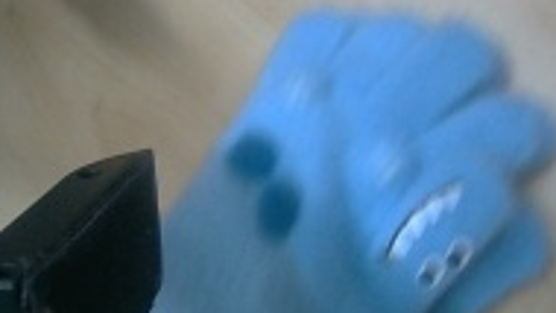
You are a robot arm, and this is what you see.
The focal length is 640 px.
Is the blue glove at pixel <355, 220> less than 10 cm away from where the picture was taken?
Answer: Nope
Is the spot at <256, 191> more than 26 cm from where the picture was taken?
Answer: Nope
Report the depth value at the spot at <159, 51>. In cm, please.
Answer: About 21 cm
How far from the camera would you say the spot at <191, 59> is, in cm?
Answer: About 21 cm
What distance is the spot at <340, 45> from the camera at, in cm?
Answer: About 18 cm
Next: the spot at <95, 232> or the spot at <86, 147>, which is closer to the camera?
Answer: The spot at <95, 232>
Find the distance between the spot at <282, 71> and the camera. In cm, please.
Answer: About 18 cm
